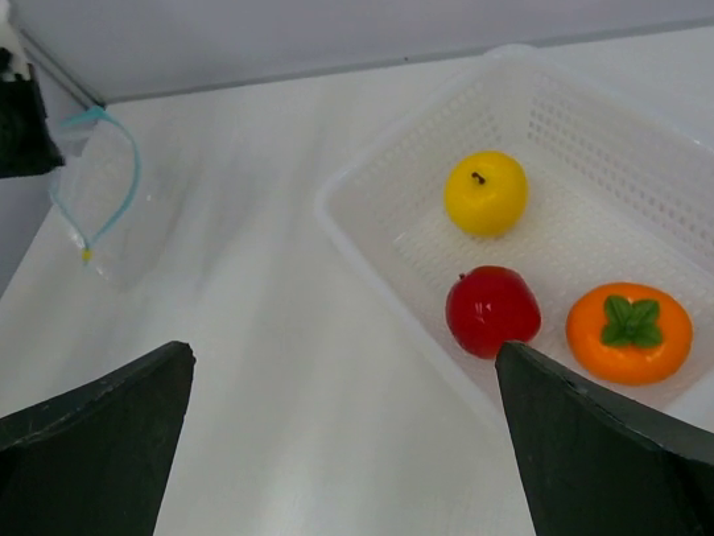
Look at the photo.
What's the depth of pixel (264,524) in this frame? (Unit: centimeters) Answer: 47 centimetres
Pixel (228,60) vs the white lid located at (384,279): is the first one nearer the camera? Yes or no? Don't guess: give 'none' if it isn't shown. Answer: none
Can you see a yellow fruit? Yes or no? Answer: yes
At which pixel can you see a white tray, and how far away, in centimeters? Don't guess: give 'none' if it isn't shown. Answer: (370,169), 51 centimetres
